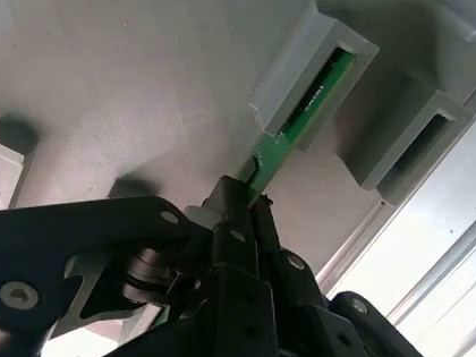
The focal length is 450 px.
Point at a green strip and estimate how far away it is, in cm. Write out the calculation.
Position in the image: (273, 150)
Edge pixels: (248, 184), (345, 51)
Size in pixels = sqrt((345 - 248)^2 + (184 - 51)^2) = 165 px
Real size: about 5.2 cm
Depth = focal length * real size / size in pixels = 450 * 5.2 / 165 = 14.2 cm
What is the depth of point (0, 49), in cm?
14.3
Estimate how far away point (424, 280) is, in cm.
19.4
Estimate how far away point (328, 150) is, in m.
0.16
